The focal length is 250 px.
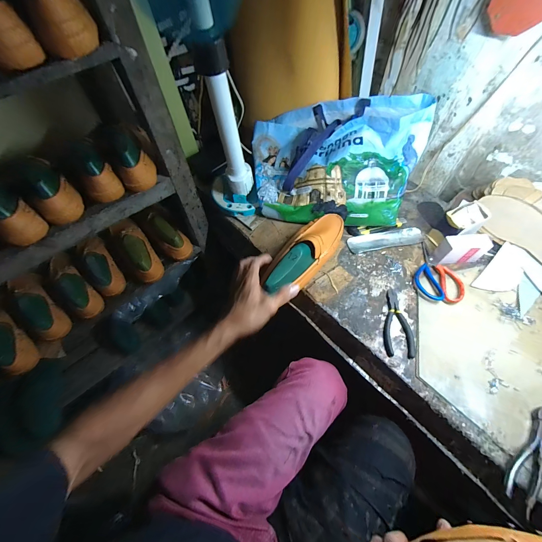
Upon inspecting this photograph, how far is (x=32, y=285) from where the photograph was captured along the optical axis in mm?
731

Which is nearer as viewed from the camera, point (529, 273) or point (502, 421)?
point (502, 421)

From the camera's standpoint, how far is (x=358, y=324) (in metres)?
0.559

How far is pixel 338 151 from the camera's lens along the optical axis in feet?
2.094

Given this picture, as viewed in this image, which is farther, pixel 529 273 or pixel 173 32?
pixel 173 32

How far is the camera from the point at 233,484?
437 mm

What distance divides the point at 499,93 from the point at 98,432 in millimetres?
1054

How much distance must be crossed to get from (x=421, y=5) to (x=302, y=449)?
1035 mm

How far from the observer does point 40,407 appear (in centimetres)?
81.6

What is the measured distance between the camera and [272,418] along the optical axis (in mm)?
494

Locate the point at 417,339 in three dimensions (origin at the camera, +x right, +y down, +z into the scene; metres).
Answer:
(0.307, 0.143, 0.533)

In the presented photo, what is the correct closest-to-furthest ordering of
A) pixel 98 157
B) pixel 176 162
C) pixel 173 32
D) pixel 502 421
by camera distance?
pixel 502 421, pixel 98 157, pixel 176 162, pixel 173 32

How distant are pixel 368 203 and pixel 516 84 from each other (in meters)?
0.429

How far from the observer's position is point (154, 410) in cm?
37.0

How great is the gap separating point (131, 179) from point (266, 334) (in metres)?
0.754

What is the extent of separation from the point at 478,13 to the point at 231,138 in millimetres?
590

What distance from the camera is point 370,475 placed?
459mm

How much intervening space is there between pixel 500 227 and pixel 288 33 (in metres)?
0.695

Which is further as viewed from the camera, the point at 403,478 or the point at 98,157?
the point at 98,157

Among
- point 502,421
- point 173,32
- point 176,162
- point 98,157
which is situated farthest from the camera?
point 173,32

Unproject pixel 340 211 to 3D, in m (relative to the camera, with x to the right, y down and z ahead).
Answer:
(0.178, -0.153, 0.651)

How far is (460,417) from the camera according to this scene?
45.7 centimetres

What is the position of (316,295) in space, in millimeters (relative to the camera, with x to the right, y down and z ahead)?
(107, 58, 597)
